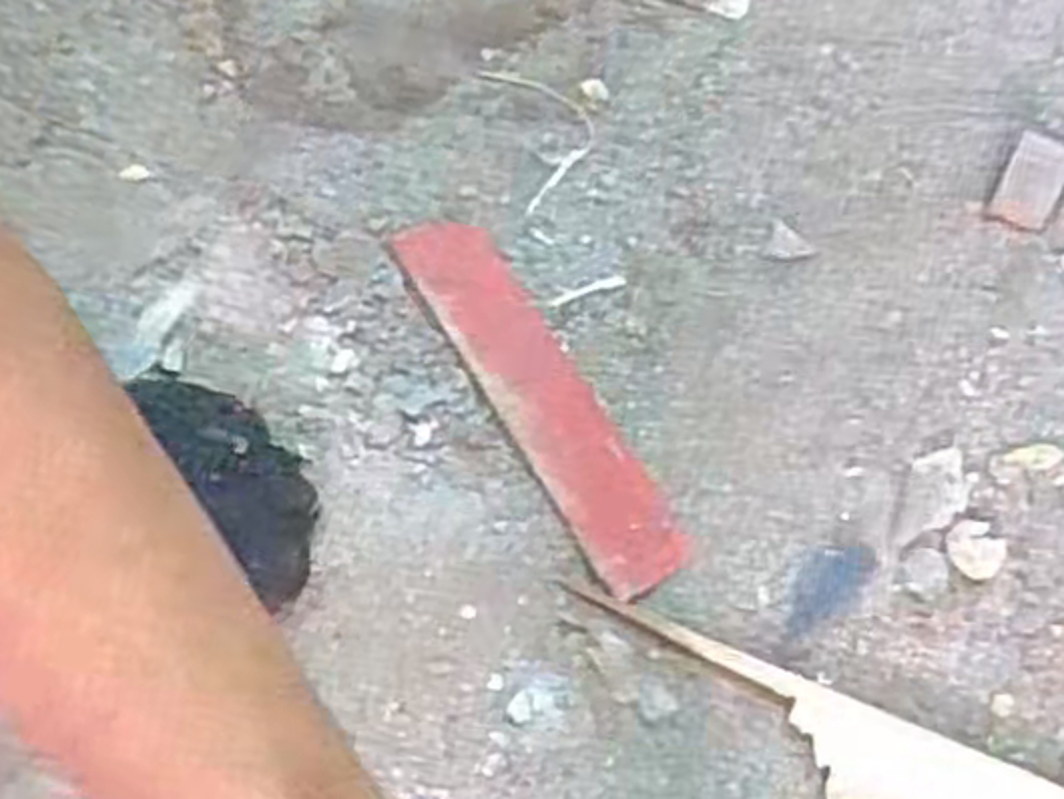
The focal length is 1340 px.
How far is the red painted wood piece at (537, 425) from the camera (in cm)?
52.7
